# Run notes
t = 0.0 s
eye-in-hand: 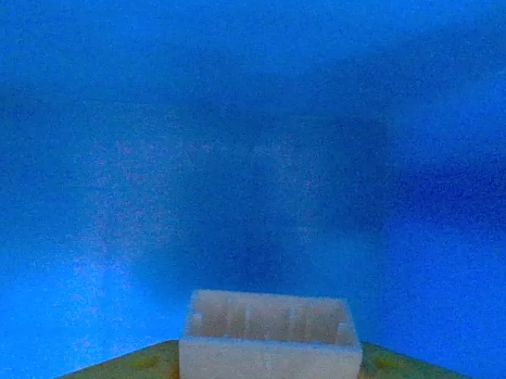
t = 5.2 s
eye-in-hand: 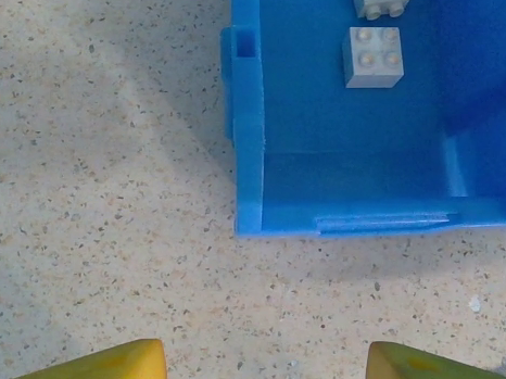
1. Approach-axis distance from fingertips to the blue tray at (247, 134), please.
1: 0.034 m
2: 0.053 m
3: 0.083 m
3
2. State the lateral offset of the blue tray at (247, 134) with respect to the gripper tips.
0.007 m left
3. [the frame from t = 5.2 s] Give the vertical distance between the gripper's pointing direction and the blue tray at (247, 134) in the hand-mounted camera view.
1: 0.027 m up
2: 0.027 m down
1
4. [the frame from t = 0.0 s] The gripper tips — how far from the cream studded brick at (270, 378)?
0.015 m
